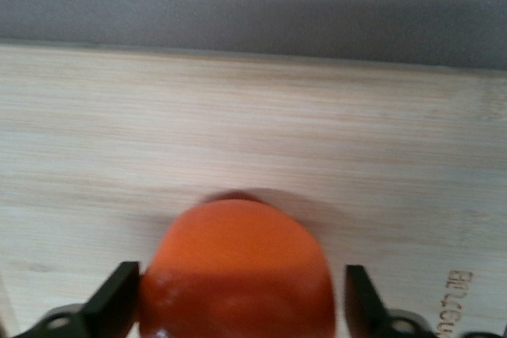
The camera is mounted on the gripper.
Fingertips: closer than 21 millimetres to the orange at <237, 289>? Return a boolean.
False
